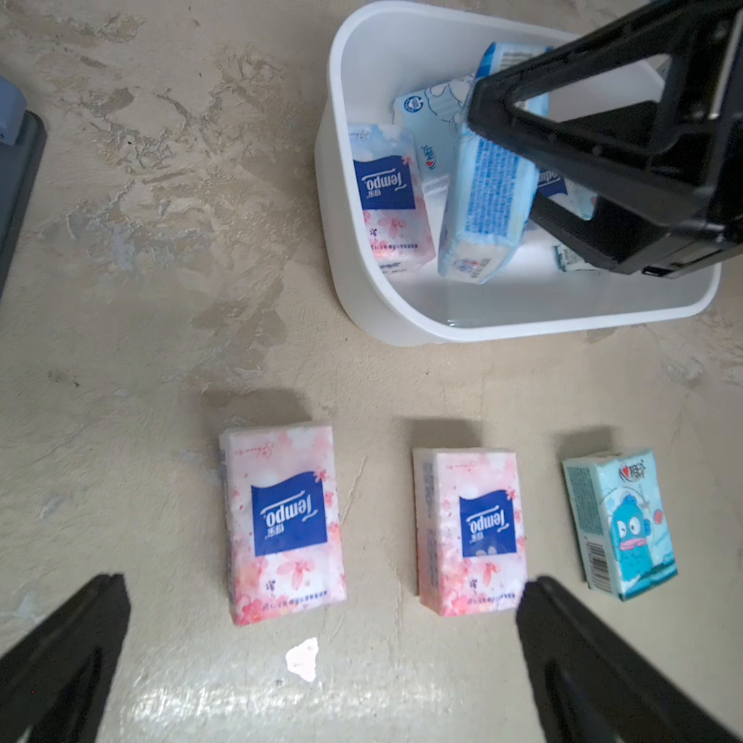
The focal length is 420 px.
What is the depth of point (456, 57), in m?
0.248
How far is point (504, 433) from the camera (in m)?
0.258
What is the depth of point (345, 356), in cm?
23.3
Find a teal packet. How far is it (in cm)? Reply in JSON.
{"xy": [618, 525], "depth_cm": 23.6}
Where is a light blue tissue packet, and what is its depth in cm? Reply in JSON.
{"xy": [483, 194], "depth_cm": 17.1}
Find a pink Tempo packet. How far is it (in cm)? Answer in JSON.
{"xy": [389, 194], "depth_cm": 22.4}
